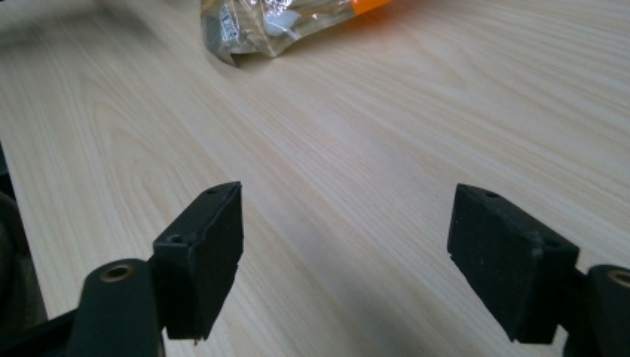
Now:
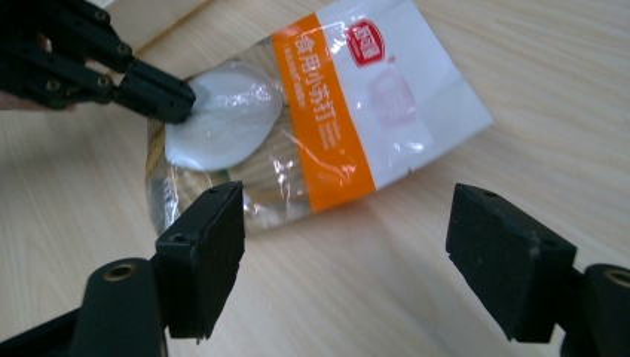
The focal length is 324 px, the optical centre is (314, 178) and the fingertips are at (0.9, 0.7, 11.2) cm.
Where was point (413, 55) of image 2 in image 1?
out of view
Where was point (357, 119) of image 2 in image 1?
out of view
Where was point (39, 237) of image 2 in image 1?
[93, 75]
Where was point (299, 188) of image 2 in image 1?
[344, 1]
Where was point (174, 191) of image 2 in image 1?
[233, 15]
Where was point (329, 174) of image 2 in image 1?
out of view
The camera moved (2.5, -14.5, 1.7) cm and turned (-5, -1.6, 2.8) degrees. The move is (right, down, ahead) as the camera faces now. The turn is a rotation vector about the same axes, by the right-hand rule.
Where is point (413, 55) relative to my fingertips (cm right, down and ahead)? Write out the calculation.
Same point in image 1: out of view, so can't triangulate
Estimated depth ≈ 19.3 cm
Right of the camera = (x - centre x) × depth / focal length = (413 - 314) × 19.3 / 324 = 5.9 cm
Down from the camera = (y - centre y) × depth / focal length = (55 - 178) × 19.3 / 324 = -7.3 cm
From the fingertips = (right, down, depth) - fingertips = (5.9, -7.3, 19.3) - (0.9, 0.7, 11.2) = (5.0, -8.0, 8.1) cm
If I closed now, would that point be between the fingertips? no
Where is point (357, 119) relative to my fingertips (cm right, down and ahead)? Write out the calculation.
Same point in image 1: out of view, so can't triangulate
Estimated depth ≈ 18.7 cm
Right of the camera = (x - centre x) × depth / focal length = (357 - 314) × 18.7 / 324 = 2.5 cm
Down from the camera = (y - centre y) × depth / focal length = (119 - 178) × 18.7 / 324 = -3.4 cm
From the fingertips = (right, down, depth) - fingertips = (2.5, -3.4, 18.7) - (0.9, 0.7, 11.2) = (1.6, -4.1, 7.5) cm
If I closed now, would that point be between the fingertips? no
